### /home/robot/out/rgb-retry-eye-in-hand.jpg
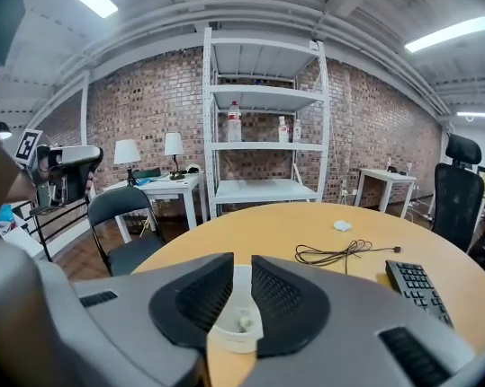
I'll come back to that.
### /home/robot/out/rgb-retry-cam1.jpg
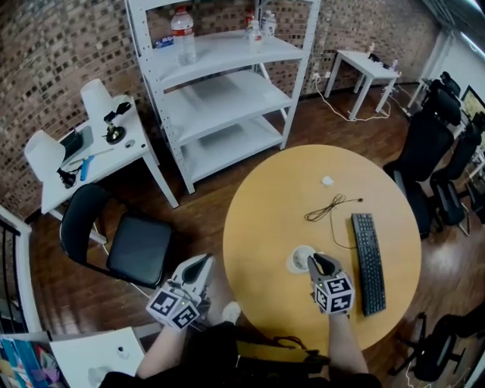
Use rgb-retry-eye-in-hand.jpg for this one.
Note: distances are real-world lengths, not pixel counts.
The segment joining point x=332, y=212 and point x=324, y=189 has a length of 1.46 m.
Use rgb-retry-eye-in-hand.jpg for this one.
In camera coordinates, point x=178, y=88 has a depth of 1.29 m.
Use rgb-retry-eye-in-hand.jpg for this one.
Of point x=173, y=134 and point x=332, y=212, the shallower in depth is point x=332, y=212.
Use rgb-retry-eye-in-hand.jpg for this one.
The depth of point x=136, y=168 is 1.59 m.
